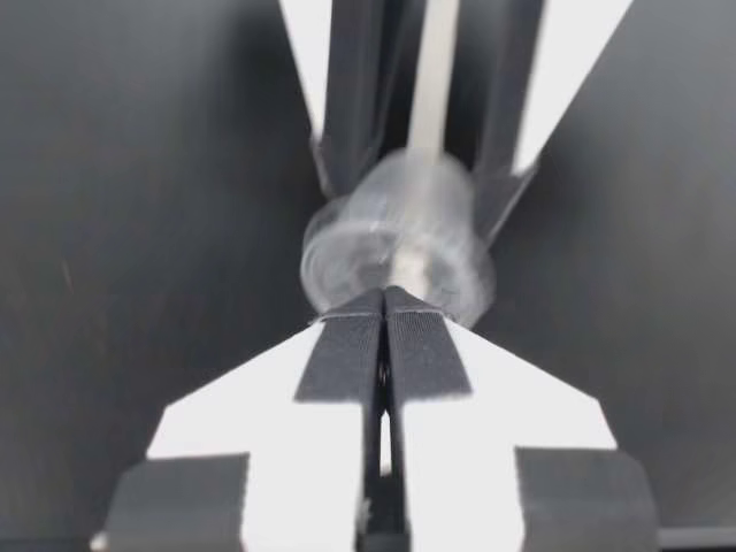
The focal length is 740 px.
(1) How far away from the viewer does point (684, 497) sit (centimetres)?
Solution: 18.8cm
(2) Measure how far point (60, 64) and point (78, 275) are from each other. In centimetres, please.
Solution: 6.1cm
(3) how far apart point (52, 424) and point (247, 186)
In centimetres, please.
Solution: 7.8cm
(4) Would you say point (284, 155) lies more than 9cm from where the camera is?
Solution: yes
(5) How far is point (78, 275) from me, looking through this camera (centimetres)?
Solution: 19.0cm
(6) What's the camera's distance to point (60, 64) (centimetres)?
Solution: 20.3cm
